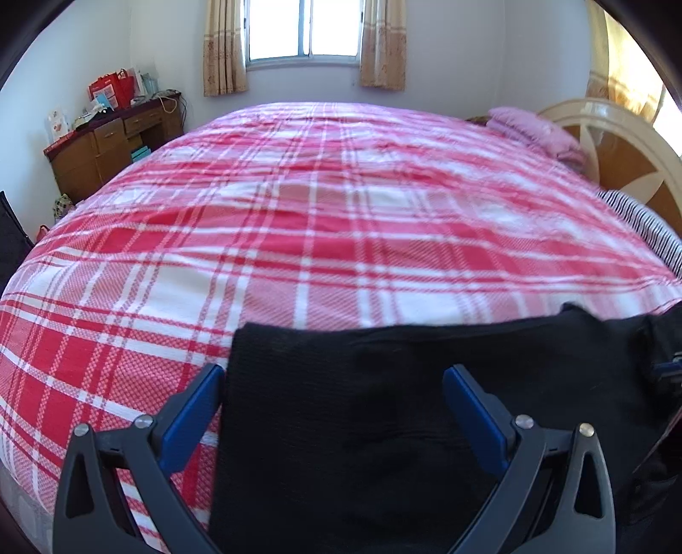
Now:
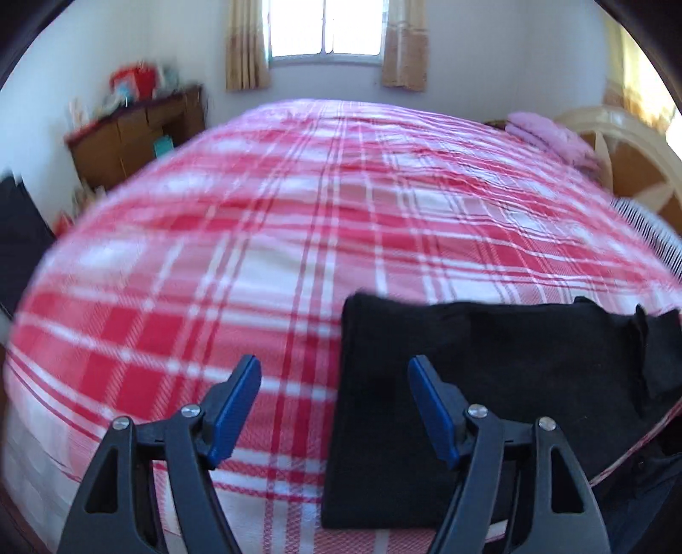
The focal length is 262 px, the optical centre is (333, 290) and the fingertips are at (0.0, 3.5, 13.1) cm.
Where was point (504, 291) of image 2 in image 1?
[469, 304]
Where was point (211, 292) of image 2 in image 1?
[120, 318]
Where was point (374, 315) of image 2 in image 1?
[260, 353]
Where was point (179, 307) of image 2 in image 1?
[92, 335]
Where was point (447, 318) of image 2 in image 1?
[362, 352]
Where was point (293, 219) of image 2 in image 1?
[220, 229]
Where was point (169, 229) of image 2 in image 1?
[101, 246]
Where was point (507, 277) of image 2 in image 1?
[474, 284]
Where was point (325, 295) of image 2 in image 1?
[230, 319]
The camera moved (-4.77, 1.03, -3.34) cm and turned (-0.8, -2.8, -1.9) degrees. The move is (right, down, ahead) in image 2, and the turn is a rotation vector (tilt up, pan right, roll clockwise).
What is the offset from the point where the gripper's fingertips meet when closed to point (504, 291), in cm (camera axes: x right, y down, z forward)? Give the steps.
Match in image 1: (469, 304)
Lens distortion: too large to triangulate
Estimated depth ~ 19.5 cm
Right of the camera ~ 15.2 cm
Down from the camera ~ 0.1 cm
Offset = (right, down, depth) - fingertips = (15.2, 0.1, 19.5) - (0.0, 3.5, 13.1) = (15.2, -3.4, 6.4) cm
Would the fingertips close on that exact spot? no
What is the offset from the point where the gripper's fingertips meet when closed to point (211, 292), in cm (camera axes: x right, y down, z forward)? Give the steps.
Match in image 1: (120, 318)
Lens distortion: too large to triangulate
Estimated depth ~ 16.8 cm
Right of the camera ~ -8.5 cm
Down from the camera ~ 0.1 cm
Offset = (right, down, depth) - fingertips = (-8.5, 0.1, 16.8) - (0.0, 3.5, 13.1) = (-8.5, -3.4, 3.7) cm
Would the fingertips close on that exact spot? no
